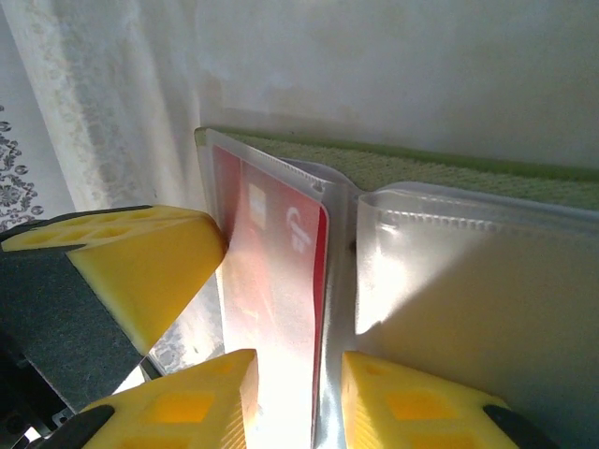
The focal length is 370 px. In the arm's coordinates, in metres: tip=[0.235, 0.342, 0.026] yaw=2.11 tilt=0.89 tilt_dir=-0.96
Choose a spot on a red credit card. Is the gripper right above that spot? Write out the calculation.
Red credit card: pixel (275, 226)
Where the gripper would land: (340, 342)
Offset right in the image ≈ -0.025 m
Offset up in the image ≈ 0.026 m
Image right, in the arm's axes = (cos(yaw), sin(yaw)) = (cos(2.11), sin(2.11)) = (-0.513, 0.858)
Image up, in the arm's axes = (-sin(yaw), cos(yaw)) = (-0.858, -0.513)
Move = offset right × image right + offset up × image up = -0.025 × (-0.513, 0.858) + 0.026 × (-0.858, -0.513) = (-0.009, -0.035) m
New position = tip + move = (0.235, 0.342) + (-0.009, -0.035) = (0.226, 0.307) m
Length of the move = √((-0.009)² + (-0.035)²) = 0.036 m
Lined up (within 0.02 m)? 0.036 ≥ 0.02, so no
